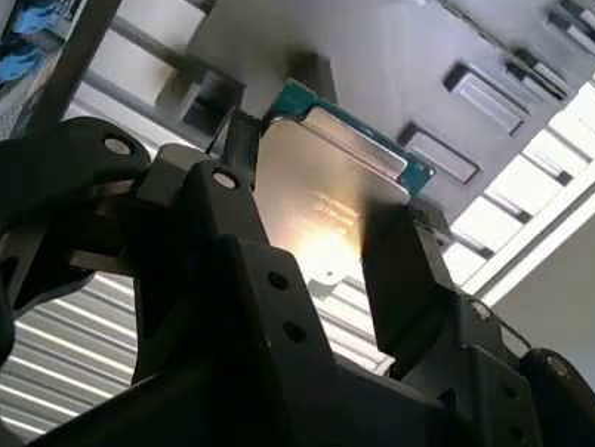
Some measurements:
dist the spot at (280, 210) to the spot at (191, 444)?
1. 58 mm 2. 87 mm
2.
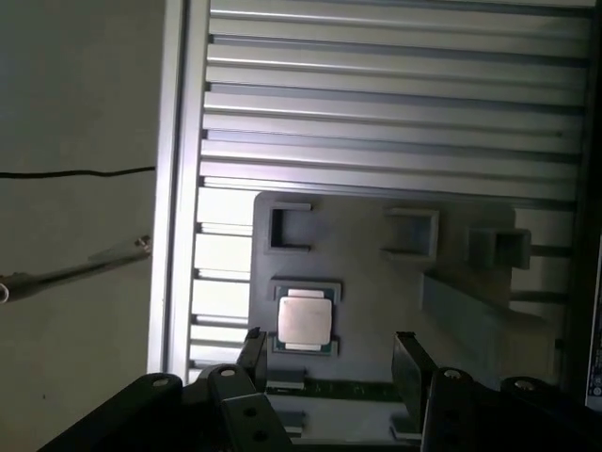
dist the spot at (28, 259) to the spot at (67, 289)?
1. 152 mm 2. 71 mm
1.
